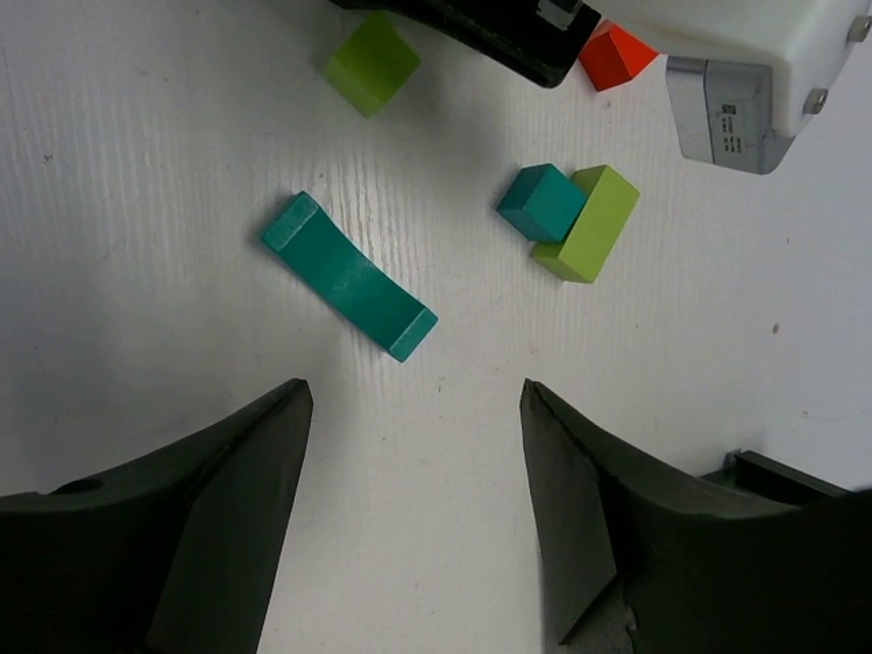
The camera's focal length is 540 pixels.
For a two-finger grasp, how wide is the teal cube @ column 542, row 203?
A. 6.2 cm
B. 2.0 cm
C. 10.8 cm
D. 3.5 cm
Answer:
D
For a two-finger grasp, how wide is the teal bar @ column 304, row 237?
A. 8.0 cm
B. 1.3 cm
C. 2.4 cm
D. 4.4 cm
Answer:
C
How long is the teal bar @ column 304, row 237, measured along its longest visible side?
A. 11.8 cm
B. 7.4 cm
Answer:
B
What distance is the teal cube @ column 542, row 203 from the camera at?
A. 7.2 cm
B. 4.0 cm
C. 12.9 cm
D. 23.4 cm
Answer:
D
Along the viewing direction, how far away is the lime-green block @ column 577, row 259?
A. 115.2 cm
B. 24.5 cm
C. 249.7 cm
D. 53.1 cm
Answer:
B
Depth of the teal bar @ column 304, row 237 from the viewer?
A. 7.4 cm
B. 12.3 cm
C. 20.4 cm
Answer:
C
